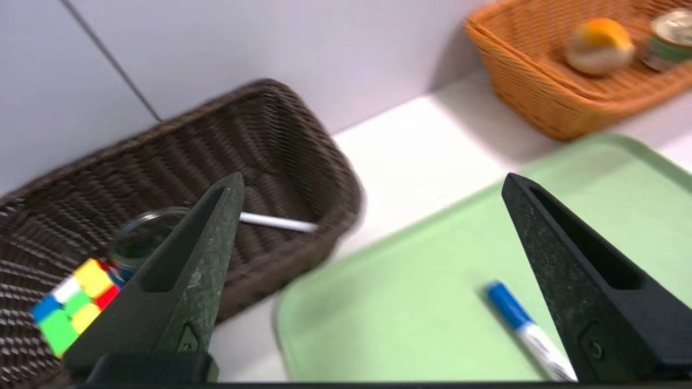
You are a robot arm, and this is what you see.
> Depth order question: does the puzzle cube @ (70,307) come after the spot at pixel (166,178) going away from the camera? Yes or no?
No
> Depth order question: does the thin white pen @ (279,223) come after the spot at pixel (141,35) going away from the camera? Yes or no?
Yes
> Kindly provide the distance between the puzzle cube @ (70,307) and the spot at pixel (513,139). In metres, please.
0.44m
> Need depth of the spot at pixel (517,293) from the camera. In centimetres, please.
28cm
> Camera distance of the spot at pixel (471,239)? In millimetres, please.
313mm
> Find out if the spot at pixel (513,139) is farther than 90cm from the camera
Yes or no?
No
